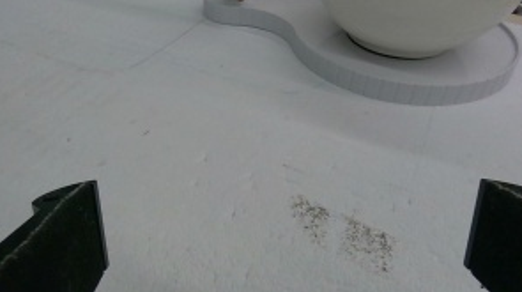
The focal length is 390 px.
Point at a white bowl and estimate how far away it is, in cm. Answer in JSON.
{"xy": [409, 11], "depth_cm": 22.0}
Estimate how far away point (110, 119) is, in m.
0.236
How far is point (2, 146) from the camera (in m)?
0.218
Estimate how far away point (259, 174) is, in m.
0.204
